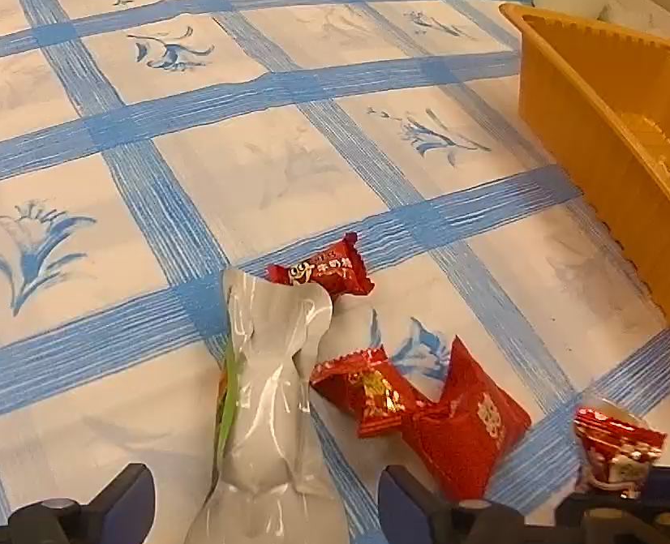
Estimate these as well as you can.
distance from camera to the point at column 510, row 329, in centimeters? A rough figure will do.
26 centimeters
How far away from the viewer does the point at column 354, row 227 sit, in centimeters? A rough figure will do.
28 centimeters
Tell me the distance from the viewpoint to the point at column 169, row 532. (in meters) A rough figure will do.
0.17 meters
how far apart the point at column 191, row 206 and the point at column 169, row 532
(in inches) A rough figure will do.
6 inches
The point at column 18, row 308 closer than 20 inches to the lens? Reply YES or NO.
YES
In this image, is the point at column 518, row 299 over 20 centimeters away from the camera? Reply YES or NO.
YES
